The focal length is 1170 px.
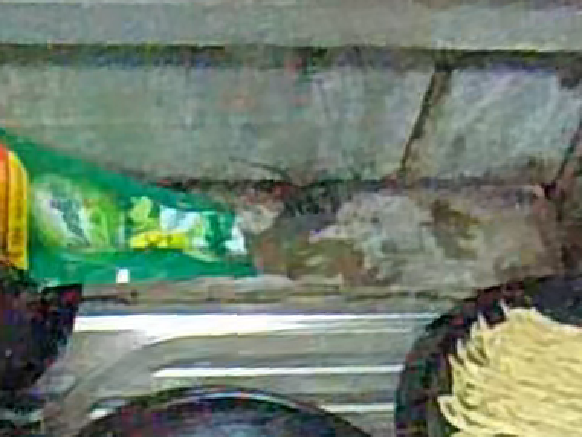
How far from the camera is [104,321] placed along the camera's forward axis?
0.754 m

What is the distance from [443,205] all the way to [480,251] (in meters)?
0.046

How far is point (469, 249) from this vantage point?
2.825 feet

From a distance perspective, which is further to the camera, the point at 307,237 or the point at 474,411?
the point at 307,237

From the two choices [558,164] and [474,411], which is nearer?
[474,411]

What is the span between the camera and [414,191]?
884mm

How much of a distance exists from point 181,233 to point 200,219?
0.075 feet

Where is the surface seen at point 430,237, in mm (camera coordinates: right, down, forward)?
(102, 14, 865)

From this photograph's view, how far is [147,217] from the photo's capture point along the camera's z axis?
80.3 cm

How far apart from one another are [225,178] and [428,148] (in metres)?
0.144

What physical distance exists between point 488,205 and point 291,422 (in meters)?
0.249

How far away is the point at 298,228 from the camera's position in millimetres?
848

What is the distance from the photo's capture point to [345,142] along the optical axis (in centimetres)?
82.2

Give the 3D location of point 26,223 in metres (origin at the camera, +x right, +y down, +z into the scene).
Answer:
(-0.168, 0.003, 0.741)

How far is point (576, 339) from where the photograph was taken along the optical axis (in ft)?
2.642

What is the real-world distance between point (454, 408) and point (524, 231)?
174 mm

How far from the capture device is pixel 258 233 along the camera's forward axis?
835 mm

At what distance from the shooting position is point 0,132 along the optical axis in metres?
0.761

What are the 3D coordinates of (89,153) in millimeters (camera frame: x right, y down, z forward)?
(-137, -44, 793)

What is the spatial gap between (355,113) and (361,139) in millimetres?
23
